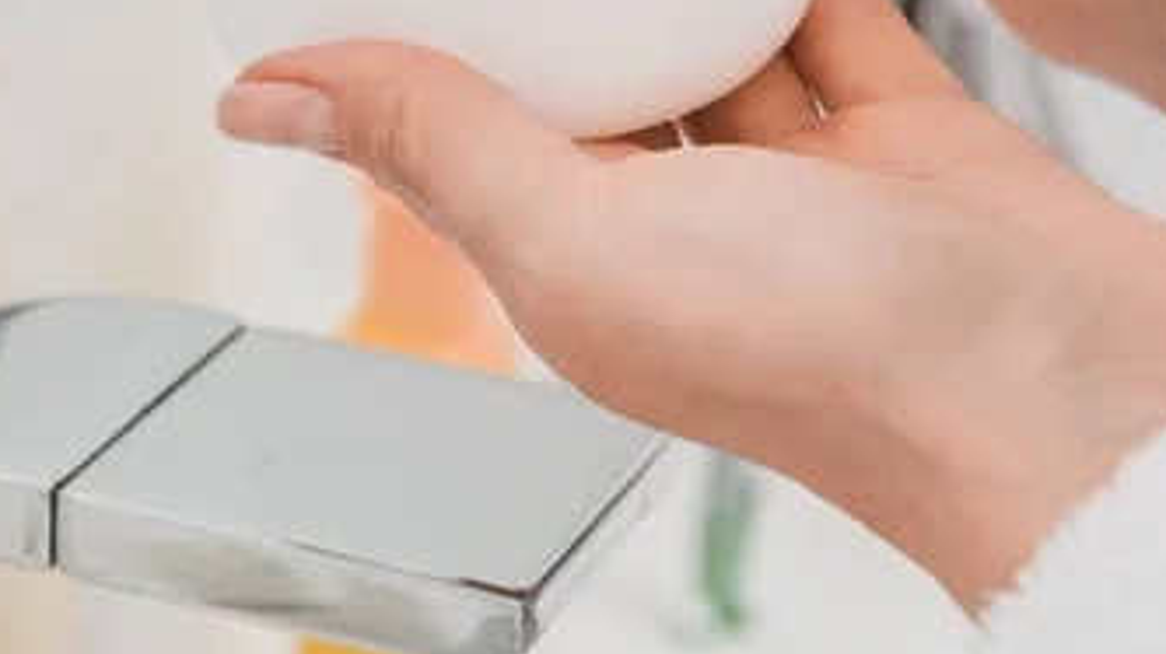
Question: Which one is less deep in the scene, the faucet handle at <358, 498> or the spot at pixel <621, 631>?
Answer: the faucet handle at <358, 498>

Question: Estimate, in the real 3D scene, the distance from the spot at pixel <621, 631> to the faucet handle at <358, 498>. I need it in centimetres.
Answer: 39.9 cm

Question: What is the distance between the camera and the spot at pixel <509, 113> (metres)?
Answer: 0.566 m

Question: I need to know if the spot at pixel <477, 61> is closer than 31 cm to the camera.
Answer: nope

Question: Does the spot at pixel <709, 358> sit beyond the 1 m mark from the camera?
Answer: nope

